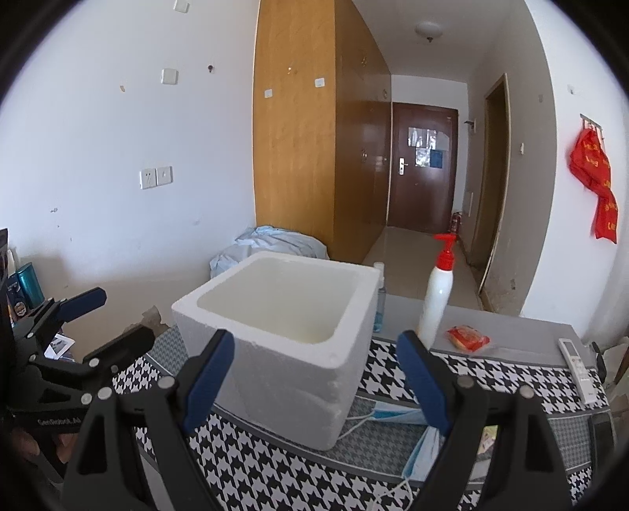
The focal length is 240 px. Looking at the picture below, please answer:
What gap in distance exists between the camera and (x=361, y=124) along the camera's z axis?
1.644 meters

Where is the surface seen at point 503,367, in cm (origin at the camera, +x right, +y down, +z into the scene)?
(32.7, 17.3, 29.5)

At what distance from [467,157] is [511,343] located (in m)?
3.498

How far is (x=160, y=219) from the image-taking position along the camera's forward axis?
95.6cm

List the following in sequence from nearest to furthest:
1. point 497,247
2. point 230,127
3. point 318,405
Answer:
point 318,405 < point 230,127 < point 497,247

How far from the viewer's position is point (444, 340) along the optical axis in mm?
379

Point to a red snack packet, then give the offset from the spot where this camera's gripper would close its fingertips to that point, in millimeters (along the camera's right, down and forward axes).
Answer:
[468,339], offset (267, 89, 217)

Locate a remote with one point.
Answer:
(576, 368)

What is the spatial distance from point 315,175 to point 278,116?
18.48 inches

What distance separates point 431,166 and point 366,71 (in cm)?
198.7

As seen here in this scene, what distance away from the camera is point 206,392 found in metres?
0.075

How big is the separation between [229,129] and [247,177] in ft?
1.166

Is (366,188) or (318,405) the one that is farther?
(366,188)

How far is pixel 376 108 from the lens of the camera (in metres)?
2.005

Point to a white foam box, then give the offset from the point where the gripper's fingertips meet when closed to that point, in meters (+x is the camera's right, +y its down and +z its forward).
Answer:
(291, 354), offset (-0.017, 0.024, 0.030)

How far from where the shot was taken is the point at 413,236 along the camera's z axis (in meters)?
3.289

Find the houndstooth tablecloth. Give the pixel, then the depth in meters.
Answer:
[495, 368], 0.298 meters

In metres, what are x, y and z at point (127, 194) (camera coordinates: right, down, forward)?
(-0.797, -0.311, 0.762)

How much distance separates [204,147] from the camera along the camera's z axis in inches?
42.47

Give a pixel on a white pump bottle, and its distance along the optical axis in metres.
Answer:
(436,299), 0.319 metres

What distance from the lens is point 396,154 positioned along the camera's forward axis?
10.490 feet

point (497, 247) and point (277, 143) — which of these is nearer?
point (277, 143)
